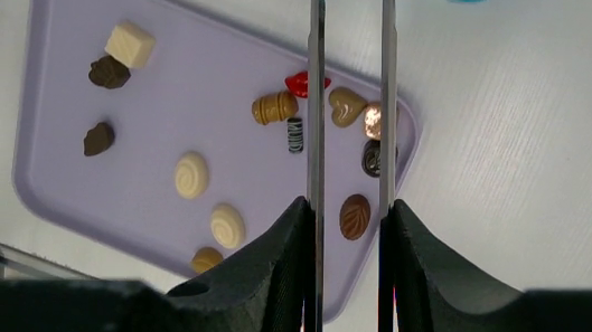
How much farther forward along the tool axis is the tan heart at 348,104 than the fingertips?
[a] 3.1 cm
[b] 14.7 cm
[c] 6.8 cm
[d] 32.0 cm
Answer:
[b]
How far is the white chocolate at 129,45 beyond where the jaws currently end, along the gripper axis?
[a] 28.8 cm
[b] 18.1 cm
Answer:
[b]
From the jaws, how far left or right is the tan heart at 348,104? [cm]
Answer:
0.5 cm left
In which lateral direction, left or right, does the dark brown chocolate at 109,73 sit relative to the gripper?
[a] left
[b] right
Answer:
[a]
